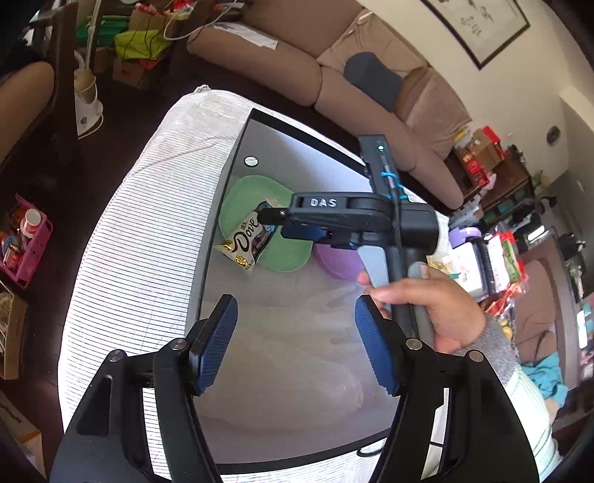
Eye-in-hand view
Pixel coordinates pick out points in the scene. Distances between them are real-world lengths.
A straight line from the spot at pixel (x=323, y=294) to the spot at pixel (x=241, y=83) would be 87.1 cm long.
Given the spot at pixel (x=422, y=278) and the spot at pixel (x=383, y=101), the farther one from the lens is the spot at pixel (x=383, y=101).
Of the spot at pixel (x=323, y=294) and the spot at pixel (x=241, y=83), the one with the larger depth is the spot at pixel (x=241, y=83).
